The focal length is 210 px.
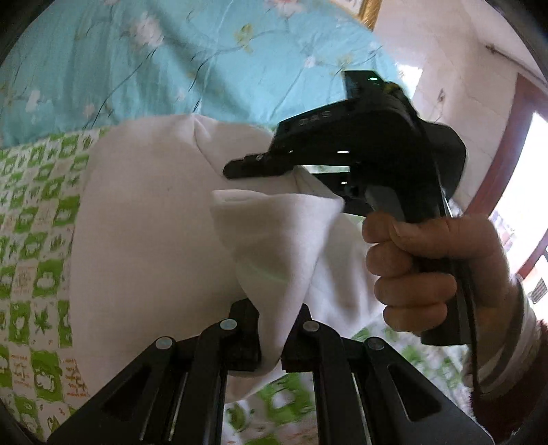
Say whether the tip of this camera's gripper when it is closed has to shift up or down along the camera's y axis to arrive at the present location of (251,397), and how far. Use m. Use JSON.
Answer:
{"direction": "down", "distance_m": 0.094}

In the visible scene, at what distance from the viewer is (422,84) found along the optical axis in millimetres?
766

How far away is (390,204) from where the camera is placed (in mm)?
104

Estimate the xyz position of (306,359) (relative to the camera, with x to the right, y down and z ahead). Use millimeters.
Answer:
(13, 46, 65)

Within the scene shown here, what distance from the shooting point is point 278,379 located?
0.137m

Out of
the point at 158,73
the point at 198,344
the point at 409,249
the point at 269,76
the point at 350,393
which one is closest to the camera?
the point at 350,393

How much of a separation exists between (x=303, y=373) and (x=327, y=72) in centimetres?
55.5

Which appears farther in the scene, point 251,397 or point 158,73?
point 158,73

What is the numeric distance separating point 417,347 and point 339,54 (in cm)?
59.3

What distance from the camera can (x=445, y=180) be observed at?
0.089 metres

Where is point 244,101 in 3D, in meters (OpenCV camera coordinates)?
(-0.048, -0.242, 0.343)

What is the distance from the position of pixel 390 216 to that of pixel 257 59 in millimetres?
383

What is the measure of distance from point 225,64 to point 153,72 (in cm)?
12.5

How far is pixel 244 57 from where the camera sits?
0.945 feet

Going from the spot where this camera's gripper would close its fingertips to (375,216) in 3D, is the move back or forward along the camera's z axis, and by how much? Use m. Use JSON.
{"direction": "back", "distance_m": 0.023}

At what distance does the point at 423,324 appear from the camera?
0.081m

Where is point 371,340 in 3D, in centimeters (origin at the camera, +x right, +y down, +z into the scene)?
(3.8, 4.1, 6.5)

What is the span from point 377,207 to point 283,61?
39.4 centimetres

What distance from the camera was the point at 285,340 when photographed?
0.073 meters

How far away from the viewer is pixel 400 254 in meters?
0.092

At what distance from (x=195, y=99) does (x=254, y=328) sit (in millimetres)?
373

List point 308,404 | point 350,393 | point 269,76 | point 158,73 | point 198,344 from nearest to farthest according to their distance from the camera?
1. point 350,393
2. point 198,344
3. point 308,404
4. point 158,73
5. point 269,76

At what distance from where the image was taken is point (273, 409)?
0.119 metres

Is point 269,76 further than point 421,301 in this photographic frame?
Yes

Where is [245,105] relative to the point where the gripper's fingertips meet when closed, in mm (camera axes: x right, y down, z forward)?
(-46, -271, 218)

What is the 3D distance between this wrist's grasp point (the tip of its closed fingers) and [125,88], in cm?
37.4
